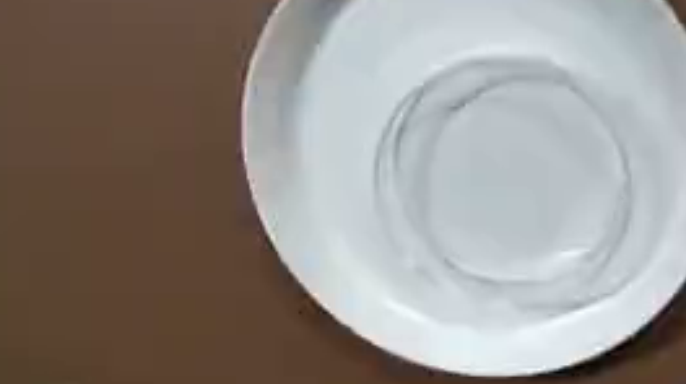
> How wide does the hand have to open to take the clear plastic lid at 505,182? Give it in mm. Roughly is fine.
100 millimeters
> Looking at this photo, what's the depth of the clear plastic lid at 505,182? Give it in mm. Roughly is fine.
395 millimeters
